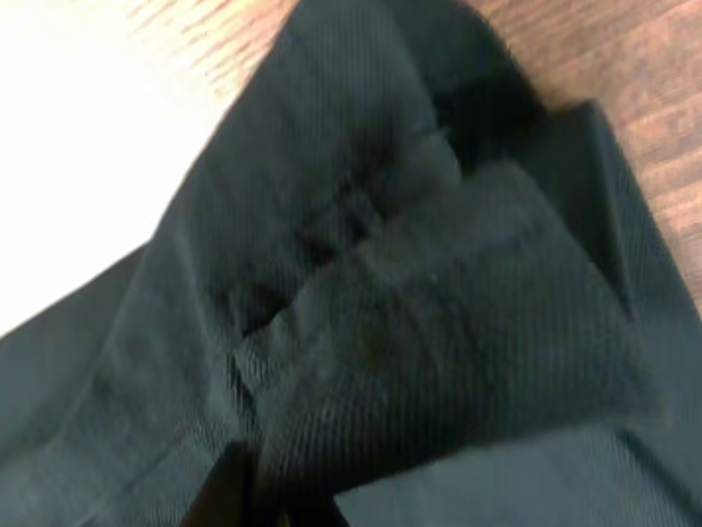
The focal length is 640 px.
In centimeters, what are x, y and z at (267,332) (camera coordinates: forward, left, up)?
(16.1, 2.1, -1.7)

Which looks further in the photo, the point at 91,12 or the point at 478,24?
the point at 91,12

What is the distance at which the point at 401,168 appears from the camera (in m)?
0.145

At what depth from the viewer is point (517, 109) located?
0.135 metres

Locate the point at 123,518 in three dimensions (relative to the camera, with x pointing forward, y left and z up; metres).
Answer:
(0.196, 0.072, -0.080)

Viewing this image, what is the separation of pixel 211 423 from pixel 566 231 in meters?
0.103

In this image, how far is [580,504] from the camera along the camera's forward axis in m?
0.156

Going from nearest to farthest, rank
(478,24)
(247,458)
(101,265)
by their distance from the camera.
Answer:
(247,458), (478,24), (101,265)

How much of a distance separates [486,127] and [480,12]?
23mm

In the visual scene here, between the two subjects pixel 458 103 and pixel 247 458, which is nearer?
pixel 247 458

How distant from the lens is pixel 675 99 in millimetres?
128

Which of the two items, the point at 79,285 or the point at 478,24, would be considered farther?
the point at 79,285

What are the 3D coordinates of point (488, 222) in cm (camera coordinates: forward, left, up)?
(13.9, -2.8, 0.9)

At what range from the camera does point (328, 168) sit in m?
0.150

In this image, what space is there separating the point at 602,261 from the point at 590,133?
1.03 inches

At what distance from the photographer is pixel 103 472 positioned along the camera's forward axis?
0.194 metres

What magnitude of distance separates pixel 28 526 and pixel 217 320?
119mm

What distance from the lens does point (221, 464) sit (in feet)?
0.267

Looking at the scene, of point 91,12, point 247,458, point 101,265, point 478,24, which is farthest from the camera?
point 101,265

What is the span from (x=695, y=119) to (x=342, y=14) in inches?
2.85

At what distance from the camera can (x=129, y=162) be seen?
167 millimetres

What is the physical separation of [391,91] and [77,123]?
89 millimetres

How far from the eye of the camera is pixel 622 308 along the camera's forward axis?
13.9cm
